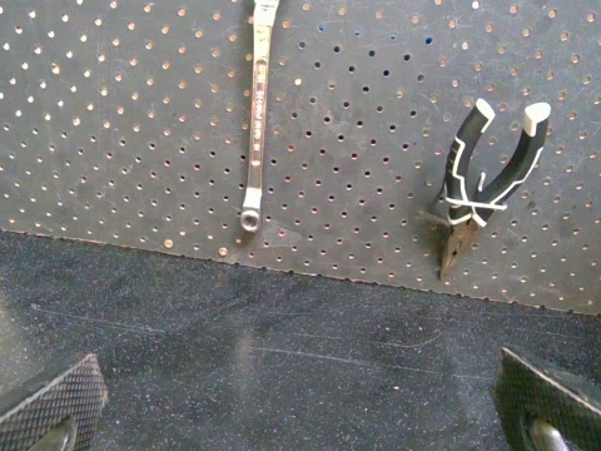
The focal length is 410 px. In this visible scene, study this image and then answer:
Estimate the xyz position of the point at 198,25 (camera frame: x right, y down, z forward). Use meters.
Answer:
(-0.075, -0.147, 0.295)

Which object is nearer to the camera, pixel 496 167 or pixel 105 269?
pixel 496 167

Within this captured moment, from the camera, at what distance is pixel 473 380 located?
29.3 cm

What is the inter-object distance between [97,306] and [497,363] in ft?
1.026

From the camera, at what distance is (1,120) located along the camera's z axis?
339 millimetres

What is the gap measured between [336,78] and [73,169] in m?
0.242

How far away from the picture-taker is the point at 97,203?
14.42 inches

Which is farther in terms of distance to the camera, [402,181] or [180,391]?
[402,181]

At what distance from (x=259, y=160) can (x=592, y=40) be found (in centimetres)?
25.1

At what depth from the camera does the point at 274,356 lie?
29.2 cm

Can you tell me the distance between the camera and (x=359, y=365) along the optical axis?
29.4cm

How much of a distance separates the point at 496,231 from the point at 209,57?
0.895 ft

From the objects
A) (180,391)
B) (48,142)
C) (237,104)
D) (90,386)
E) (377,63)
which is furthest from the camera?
(48,142)

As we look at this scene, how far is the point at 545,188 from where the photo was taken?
32.8 centimetres

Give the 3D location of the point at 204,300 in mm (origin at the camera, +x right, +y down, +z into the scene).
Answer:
(-80, 62, 335)

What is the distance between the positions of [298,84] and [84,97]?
17.6cm

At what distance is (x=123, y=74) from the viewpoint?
315 mm

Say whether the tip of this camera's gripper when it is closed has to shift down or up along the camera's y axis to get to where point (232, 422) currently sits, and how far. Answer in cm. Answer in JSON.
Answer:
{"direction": "down", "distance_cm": 8.4}

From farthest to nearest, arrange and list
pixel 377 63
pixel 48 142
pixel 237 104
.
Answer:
1. pixel 48 142
2. pixel 237 104
3. pixel 377 63

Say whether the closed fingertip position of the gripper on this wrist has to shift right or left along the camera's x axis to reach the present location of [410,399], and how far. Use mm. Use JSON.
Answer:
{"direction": "right", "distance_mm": 76}

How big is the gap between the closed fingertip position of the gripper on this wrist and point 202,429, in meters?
0.174

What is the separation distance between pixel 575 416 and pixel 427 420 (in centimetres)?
21.7

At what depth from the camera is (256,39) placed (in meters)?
0.282

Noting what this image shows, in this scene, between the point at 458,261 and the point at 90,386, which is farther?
the point at 458,261

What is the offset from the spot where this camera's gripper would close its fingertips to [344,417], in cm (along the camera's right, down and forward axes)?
(3.1, 8.5, 15.9)

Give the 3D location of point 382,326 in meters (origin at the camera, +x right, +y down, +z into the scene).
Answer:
(0.067, 0.082, 0.332)

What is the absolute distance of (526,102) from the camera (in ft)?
0.990
